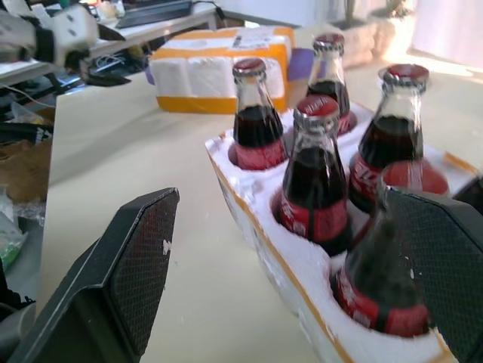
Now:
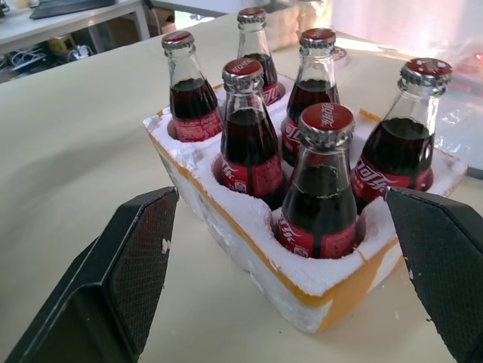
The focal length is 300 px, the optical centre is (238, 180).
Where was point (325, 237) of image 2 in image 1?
[394, 310]
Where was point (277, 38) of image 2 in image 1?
[349, 56]
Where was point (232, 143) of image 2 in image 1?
[295, 182]
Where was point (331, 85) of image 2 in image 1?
[415, 127]
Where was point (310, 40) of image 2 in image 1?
[396, 77]
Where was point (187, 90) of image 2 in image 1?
[253, 119]
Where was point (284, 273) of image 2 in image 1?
[341, 345]
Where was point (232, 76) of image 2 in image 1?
[305, 116]
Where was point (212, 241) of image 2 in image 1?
[261, 274]
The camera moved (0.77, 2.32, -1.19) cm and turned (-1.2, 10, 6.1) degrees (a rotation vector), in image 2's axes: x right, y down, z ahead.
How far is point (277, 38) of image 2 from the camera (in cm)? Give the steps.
Same point in image 1: (349, 56)
Lens distortion: small
Corrected for the turn = (349, 56) rotated by (1.2, -10, -6.1) degrees = (280, 46)
Disparity in y = 46 - 38 = 8 px, too small to triangulate
Depth by eye ≈ 63.1 cm
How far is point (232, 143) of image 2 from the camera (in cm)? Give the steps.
Same point in image 1: (295, 182)
Lens distortion: small
Corrected for the turn = (295, 182) rotated by (1.2, -10, -6.1) degrees = (242, 173)
Disparity in y = 173 - 143 = 30 px
Pixels from centre = 173 - 180 = -7 px
Depth = (focal length × move down - pixels from centre × move ahead) / disparity = (300 × 2.32 - (-7) × (-1.19)) / 30 = (696 - 8.33) / 30 = 687.67 / 30 = 22.9 cm
